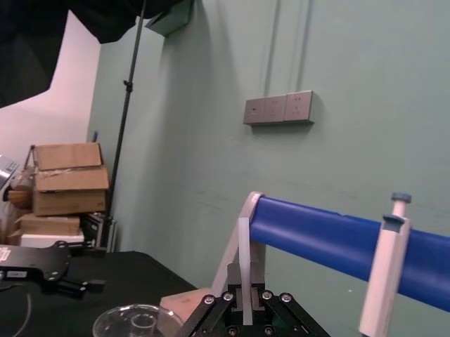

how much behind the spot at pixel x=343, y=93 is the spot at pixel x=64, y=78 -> approx. 1.68m
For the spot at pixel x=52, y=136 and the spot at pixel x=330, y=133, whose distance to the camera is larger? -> the spot at pixel x=52, y=136
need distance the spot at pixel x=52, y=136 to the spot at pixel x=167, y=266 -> approx. 1.86m
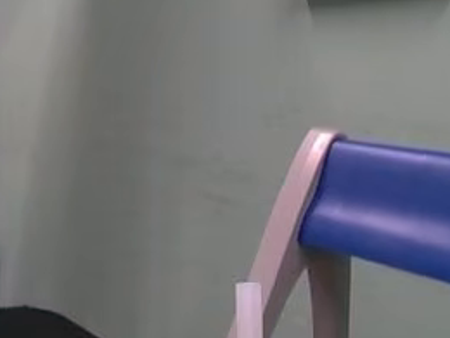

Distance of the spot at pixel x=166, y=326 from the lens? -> approx. 1.19m
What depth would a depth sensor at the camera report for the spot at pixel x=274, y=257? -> approx. 0.41m
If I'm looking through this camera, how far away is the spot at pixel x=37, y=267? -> approx. 1.58m
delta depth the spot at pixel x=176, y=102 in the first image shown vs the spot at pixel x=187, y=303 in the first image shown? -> approx. 0.94m
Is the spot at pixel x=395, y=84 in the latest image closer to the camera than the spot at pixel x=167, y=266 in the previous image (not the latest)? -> yep
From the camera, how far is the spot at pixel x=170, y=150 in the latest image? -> approx. 1.21m
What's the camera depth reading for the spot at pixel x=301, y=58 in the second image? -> approx. 0.98m
